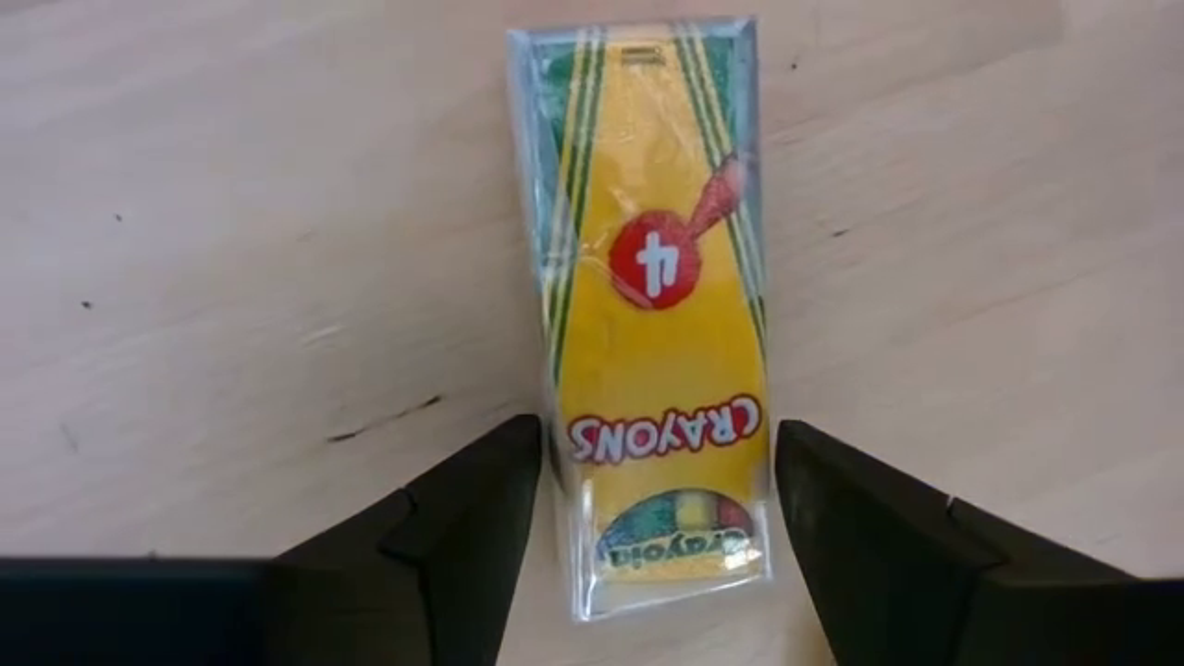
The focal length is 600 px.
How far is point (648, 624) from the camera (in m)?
0.115
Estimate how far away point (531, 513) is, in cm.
10.3
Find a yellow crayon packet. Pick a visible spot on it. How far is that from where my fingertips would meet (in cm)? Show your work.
Where the fingertips would meet: pixel (653, 443), depth ~ 11.0 cm
Yellow crayon packet: pixel (631, 93), depth ~ 8.2 cm
Forward = object depth - fingertip depth = 8.2 - 11.0 = -2.8 cm
Right of the fingertips ~ -0.5 cm
Down from the fingertips ~ -5.3 cm
Total distance = sqrt(forward**2 + right**2 + down**2) = sqrt((-2.8)**2 + (-0.5)**2 + (-5.3)**2) = 6.0 cm
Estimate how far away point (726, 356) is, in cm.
9.2
